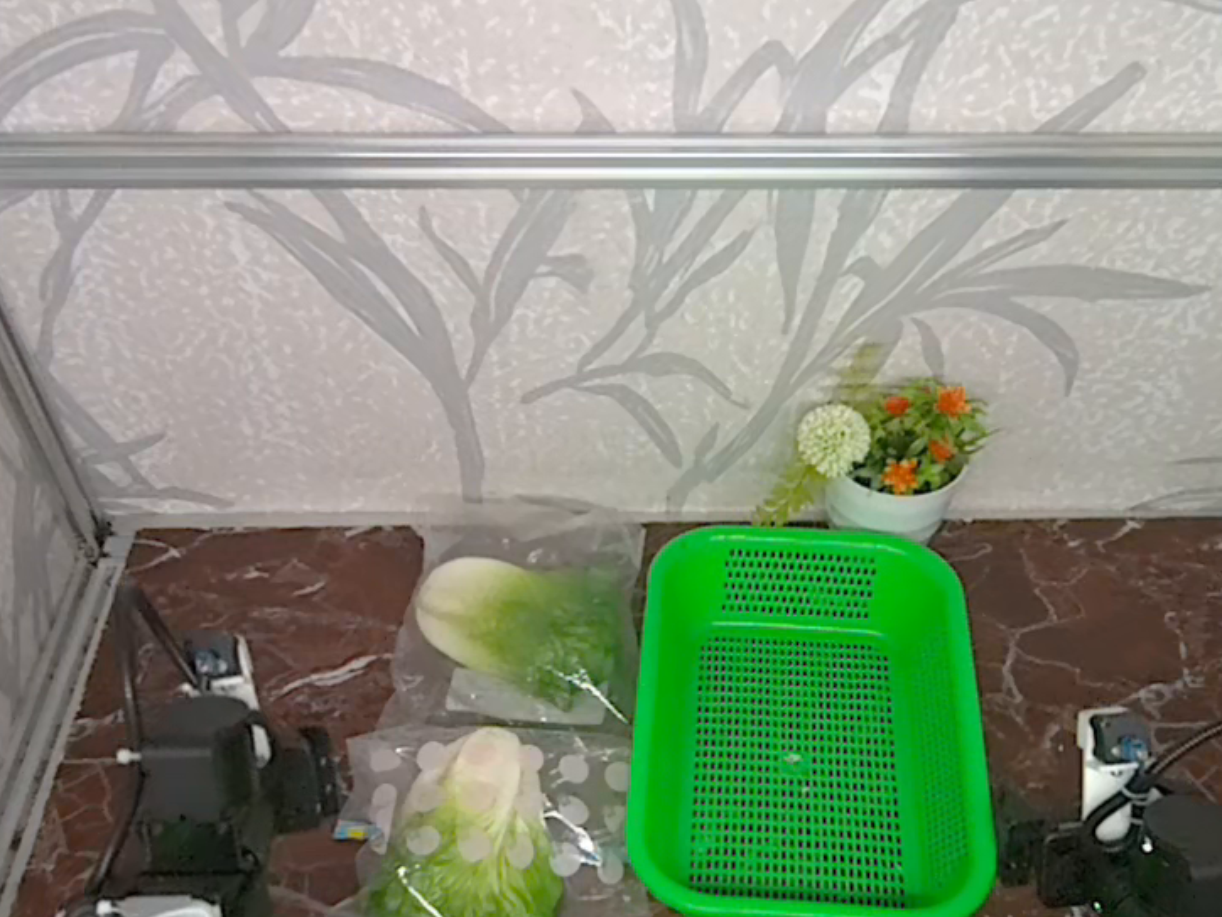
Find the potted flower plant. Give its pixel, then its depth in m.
(880, 461), 1.105 m
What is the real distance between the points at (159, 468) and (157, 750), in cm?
60.8
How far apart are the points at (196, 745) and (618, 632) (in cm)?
48.1
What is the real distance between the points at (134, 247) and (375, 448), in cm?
27.7
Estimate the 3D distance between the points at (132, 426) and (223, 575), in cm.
16.3
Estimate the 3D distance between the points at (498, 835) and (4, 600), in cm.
54.9
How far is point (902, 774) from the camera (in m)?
1.043
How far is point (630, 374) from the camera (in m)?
1.147
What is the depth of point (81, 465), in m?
1.202
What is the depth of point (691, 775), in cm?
104.3
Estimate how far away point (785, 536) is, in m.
1.090
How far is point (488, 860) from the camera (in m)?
0.915
